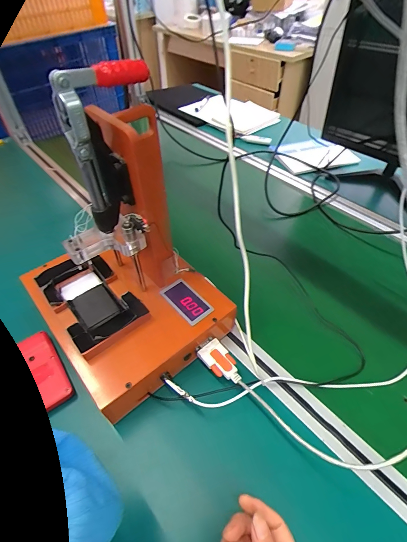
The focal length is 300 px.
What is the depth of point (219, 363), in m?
0.404
